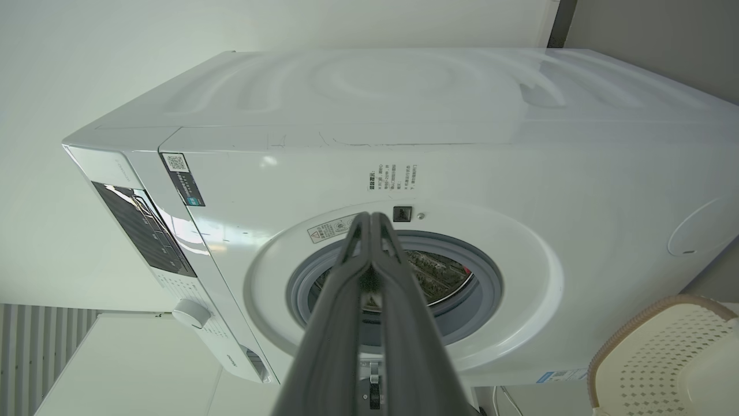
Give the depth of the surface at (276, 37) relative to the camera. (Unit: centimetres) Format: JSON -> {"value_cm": 72.7}
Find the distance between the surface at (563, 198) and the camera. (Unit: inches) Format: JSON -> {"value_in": 11.8}
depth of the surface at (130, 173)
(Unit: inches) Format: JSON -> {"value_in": 11.4}
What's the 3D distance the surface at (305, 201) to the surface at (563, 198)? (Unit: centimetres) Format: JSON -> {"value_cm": 27.8}
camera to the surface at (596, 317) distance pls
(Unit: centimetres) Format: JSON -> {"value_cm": 45.2}
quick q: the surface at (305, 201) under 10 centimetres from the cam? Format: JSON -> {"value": false}
